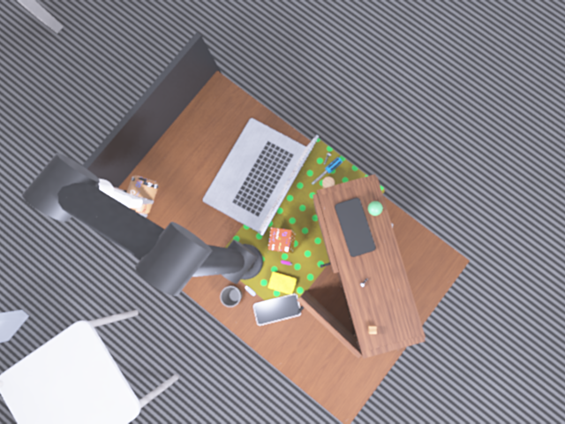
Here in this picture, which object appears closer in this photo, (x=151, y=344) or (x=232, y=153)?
(x=232, y=153)

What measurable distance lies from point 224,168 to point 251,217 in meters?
0.21

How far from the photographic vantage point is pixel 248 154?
1.55 meters

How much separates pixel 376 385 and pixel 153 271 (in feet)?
3.23

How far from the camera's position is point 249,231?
152.1 centimetres

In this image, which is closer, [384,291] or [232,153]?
[384,291]

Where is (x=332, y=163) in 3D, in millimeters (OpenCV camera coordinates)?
(182, -175, 1495)

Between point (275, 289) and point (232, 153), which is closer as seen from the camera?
point (275, 289)

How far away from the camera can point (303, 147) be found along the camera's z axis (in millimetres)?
1529

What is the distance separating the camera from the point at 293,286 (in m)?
1.44

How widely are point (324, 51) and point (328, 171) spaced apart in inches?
40.94

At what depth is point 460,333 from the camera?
1.99 m

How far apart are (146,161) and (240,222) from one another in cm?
42.6

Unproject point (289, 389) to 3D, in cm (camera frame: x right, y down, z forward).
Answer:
(3.4, 87.2, 203.8)

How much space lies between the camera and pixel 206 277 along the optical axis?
1.52m

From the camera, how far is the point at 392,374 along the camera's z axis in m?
2.00

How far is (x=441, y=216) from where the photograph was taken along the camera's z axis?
2.06 metres
